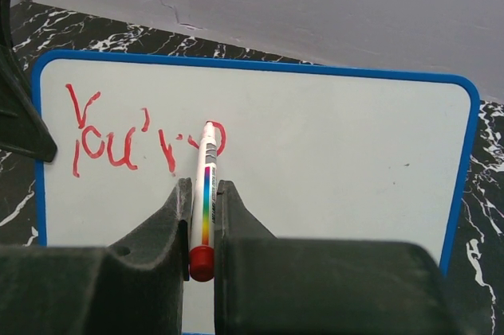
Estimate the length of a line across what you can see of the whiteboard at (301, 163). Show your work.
Physical span ≈ 27.6 cm
Opposite edges: (58, 147), (465, 174)
Apparent span = sqrt((465 - 58)^2 + (174 - 147)^2) = 408 px
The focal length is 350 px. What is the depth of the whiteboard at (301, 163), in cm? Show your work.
Distance = focal length * physical span / apparent span = 350 * 27.6 / 408 = 23.7 cm
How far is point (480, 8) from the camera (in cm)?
46.5
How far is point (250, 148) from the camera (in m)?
0.237
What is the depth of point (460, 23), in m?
0.485
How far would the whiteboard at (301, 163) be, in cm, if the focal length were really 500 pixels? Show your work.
Distance = focal length * physical span / apparent span = 500 * 27.6 / 408 = 33.8 cm
